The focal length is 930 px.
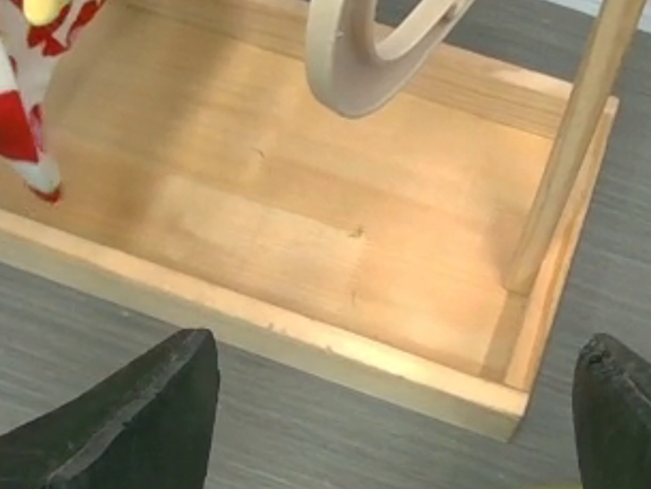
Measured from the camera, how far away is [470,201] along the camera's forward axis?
630 mm

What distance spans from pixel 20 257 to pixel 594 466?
1.726ft

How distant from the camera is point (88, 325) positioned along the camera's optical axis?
60.1 cm

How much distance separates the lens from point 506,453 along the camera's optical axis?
1.818ft

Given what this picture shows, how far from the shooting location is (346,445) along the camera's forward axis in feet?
1.84

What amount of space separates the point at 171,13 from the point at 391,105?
18.4 cm

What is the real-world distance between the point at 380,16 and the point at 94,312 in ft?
1.02

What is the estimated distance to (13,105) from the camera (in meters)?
0.43

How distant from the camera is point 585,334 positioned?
0.59 metres

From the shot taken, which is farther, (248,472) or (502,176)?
(502,176)

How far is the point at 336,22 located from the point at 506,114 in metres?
0.50

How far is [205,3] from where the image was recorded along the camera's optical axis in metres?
0.69

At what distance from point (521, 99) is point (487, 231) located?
0.10m

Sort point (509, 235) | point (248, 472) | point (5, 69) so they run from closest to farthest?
point (5, 69) → point (248, 472) → point (509, 235)

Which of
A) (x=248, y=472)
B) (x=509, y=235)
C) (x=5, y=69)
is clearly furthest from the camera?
(x=509, y=235)

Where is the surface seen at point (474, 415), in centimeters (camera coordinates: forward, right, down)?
(53.5, 8.8, 10.0)

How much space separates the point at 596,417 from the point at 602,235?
51.8 centimetres

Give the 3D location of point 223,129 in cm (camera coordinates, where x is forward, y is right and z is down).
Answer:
(66.2, -7.0, -8.2)

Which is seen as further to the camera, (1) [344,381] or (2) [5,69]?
(1) [344,381]

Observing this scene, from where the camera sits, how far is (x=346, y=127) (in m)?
0.66

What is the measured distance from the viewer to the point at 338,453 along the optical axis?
0.56 meters

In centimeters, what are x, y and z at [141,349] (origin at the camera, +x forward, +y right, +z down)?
(59.3, -11.3, 6.6)

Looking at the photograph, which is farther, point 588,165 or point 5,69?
point 588,165
